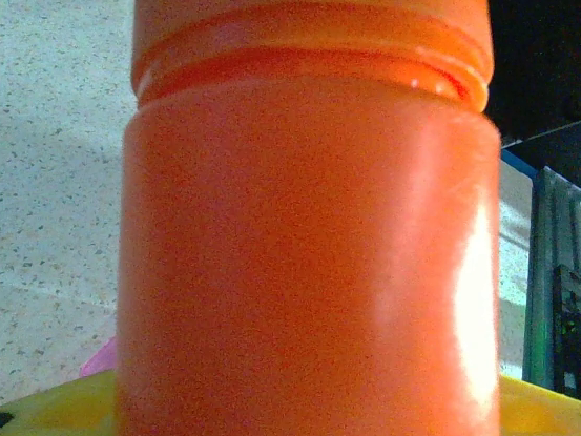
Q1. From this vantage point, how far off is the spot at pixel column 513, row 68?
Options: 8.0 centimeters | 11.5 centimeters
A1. 11.5 centimeters

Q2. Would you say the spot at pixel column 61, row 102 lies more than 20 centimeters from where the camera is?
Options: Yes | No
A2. Yes

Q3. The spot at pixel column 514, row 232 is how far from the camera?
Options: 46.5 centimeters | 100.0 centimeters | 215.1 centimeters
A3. 46.5 centimeters

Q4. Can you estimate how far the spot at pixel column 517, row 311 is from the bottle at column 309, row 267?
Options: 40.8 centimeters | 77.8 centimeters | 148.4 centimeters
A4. 40.8 centimeters

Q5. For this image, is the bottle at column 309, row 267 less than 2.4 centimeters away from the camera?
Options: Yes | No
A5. No

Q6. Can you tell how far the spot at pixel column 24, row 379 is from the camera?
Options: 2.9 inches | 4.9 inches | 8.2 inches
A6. 8.2 inches

